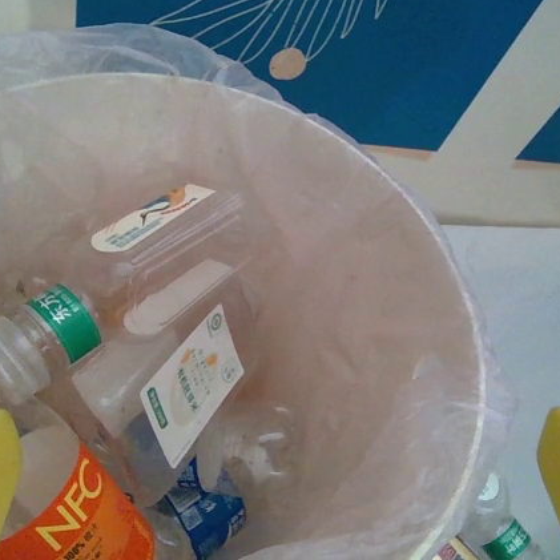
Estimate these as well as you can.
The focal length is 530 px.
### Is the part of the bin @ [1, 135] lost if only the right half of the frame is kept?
yes

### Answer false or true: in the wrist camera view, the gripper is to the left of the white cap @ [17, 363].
false

